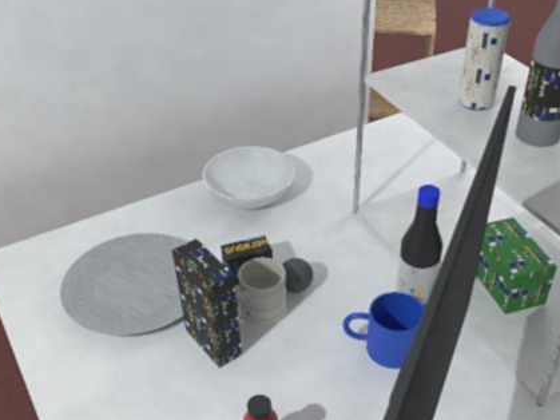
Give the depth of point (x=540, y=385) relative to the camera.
I'd say 95.3cm.
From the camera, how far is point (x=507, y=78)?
109.4cm from the camera.
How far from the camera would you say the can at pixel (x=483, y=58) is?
Depth: 96.6cm.
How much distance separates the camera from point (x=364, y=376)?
Approximately 98.6cm.
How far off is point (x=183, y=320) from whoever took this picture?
Roughly 108.3cm.
